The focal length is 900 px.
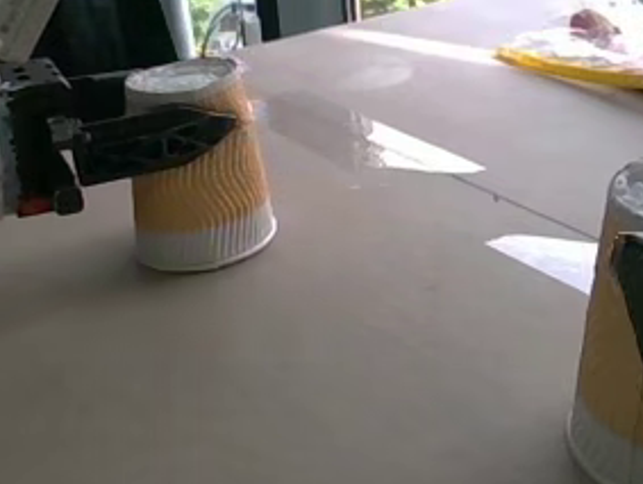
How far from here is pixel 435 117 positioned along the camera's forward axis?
1.950 ft

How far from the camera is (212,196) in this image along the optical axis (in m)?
0.409

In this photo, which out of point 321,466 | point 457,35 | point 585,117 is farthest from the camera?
point 457,35

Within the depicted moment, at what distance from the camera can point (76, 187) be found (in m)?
0.375

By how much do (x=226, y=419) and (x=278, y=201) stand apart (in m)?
0.188

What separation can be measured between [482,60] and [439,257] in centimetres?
31.6

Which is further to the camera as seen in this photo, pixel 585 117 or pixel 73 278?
pixel 585 117

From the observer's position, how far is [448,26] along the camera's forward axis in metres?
0.795

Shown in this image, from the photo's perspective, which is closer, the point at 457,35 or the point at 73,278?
the point at 73,278

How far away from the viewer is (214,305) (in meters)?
0.392

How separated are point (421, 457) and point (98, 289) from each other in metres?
0.177

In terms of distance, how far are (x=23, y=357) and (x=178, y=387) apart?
6.8 centimetres

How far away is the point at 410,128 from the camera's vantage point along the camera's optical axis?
0.581m

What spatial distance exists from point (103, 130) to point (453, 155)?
230 mm

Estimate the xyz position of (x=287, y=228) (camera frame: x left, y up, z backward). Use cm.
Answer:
(1.8, 0.7, -46.0)

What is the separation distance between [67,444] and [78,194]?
0.111m

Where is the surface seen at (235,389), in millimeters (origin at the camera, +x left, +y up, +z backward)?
(32, -55, -341)

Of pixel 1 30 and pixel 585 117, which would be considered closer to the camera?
pixel 1 30

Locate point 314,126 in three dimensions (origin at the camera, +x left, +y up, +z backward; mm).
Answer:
(5, 76, -602)

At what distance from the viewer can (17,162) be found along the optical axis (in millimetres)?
366

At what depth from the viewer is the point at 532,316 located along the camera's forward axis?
372mm

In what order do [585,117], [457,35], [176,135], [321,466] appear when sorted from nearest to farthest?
[321,466], [176,135], [585,117], [457,35]

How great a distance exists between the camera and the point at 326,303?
0.391 m
